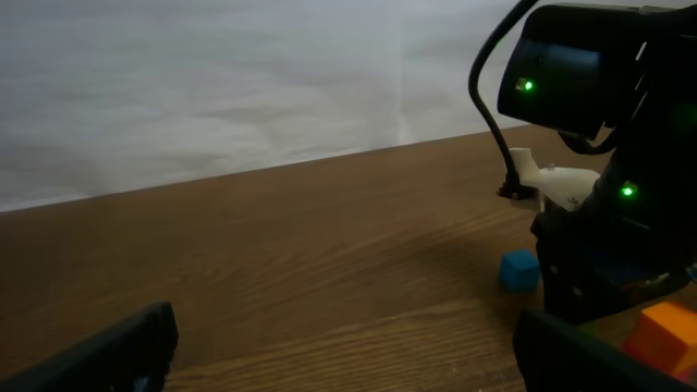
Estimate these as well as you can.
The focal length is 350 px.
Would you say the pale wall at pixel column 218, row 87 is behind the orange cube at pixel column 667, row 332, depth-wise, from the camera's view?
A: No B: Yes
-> B
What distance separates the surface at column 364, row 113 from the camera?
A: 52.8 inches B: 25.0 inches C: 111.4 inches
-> B
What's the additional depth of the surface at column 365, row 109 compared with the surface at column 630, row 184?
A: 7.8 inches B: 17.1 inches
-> B
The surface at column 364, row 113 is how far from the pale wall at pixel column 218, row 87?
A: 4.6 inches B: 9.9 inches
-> B
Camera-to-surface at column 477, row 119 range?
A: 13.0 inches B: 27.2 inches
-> B
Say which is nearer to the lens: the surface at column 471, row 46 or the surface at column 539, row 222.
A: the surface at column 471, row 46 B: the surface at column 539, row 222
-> B
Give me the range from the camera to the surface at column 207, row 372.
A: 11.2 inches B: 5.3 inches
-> A
